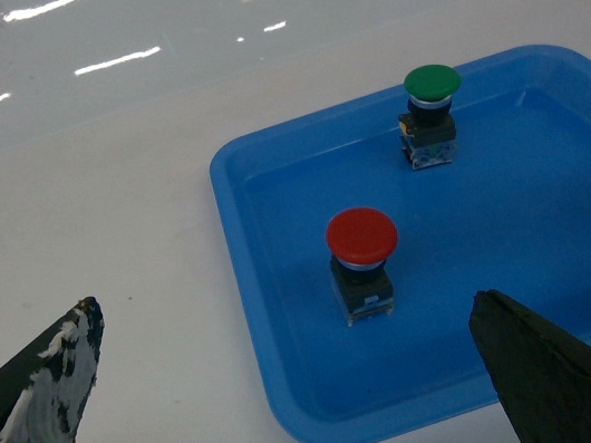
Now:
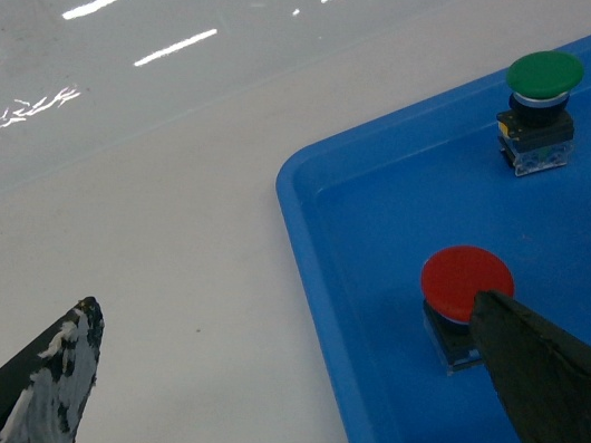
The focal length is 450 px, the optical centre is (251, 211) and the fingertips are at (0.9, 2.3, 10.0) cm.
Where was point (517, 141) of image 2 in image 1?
[413, 137]
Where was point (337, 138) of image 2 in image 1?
[266, 131]
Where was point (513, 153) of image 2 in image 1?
[411, 149]
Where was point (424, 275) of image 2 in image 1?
[329, 229]
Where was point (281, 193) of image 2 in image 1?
[214, 177]
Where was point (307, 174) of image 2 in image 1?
[238, 162]
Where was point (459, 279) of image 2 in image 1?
[357, 232]
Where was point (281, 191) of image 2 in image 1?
[214, 175]
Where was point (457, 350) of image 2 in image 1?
[354, 298]
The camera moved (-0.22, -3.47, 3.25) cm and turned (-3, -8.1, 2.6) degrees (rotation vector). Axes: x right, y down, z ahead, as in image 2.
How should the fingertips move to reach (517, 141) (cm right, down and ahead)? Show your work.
Same point in image 1: (413, 137)
Lens distortion: small
With the camera's turn undone = (413, 137) rotated by (3, 8.1, -2.6) degrees = (487, 98)
Shift in y = 98 - 141 = -43 px
Pixels from centre = 98 - 211 = -113 px
Depth = (focal length × move down - pixels from centre × move ahead) / shift = (450 × (-3.47) - (-113) × 3.25) / (-43) = (-1561.5 - (-367.25)) / (-43) = -1194.25 / (-43) = 27.8 cm
Right of the camera ≈ 16.7 cm
Down from the camera ≈ -4.4 cm
From the fingertips = (right, down, depth) - fingertips = (16.7, -4.4, 27.8) - (0.9, 2.3, 10.0) = (15.8, -6.7, 17.8) cm
Between the fingers? no
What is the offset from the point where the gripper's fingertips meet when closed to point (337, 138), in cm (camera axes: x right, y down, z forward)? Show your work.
Same point in image 1: (266, 131)
Lens distortion: small
With the camera's turn undone = (266, 131) rotated by (3, 8.1, -2.6) degrees = (327, 103)
Shift in y = 103 - 138 = -35 px
Pixels from centre = 103 - 211 = -108 px
Depth = (focal length × move down - pixels from centre × move ahead) / shift = (450 × (-3.47) - (-108) × 3.25) / (-35) = (-1561.5 - (-351)) / (-35) = -1210.5 / (-35) = 34.6 cm
Right of the camera = (x - centre x) × depth / focal length = (337 - 251) × 34.6 / 450 = 6.6 cm
Down from the camera = (y - centre y) × depth / focal length = (138 - 211) × 34.6 / 450 = -5.6 cm
From the fingertips = (right, down, depth) - fingertips = (6.6, -5.6, 34.6) - (0.9, 2.3, 10.0) = (5.7, -7.9, 24.6) cm
Between the fingers? no
